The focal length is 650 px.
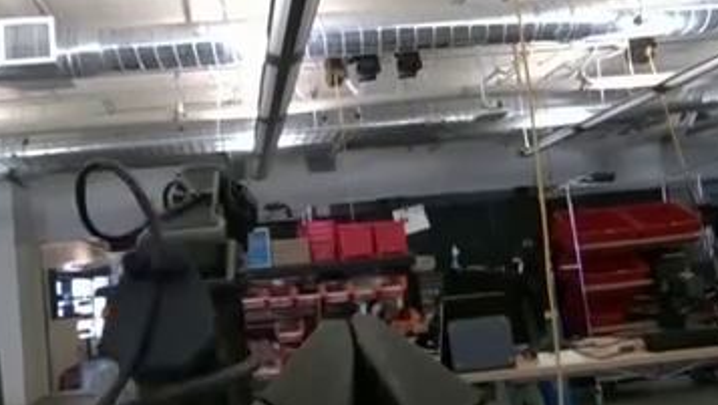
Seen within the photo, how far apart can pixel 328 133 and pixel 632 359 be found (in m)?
2.841

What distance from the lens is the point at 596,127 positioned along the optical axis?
5101 millimetres

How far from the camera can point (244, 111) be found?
15.387 feet

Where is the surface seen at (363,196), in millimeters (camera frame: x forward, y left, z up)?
(4710, -12, 39)

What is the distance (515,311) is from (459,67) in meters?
2.661

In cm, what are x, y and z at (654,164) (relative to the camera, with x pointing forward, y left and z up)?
(511.9, -217.3, 27.6)

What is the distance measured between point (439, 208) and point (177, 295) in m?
4.368

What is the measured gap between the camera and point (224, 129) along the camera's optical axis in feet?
15.506

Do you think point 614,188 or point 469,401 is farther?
point 614,188

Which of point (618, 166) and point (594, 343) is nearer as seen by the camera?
point (594, 343)

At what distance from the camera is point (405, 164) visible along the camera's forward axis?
189.61 inches

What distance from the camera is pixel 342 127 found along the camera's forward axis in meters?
4.709

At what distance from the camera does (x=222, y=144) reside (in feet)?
15.483

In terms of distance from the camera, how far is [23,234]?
183.63 inches

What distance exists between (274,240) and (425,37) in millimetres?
2032

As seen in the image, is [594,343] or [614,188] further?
[614,188]

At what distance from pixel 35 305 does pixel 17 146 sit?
46.94 inches

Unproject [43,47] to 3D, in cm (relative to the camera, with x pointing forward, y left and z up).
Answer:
(328.8, 167.4, 82.3)

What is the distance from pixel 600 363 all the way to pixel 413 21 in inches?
88.09

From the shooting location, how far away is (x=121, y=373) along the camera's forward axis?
1.075 feet

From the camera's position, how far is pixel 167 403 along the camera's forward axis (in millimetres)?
331

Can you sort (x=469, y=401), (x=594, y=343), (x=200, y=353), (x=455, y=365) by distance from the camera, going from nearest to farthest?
(x=469, y=401), (x=200, y=353), (x=455, y=365), (x=594, y=343)

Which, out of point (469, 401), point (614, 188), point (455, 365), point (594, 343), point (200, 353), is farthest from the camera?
point (614, 188)
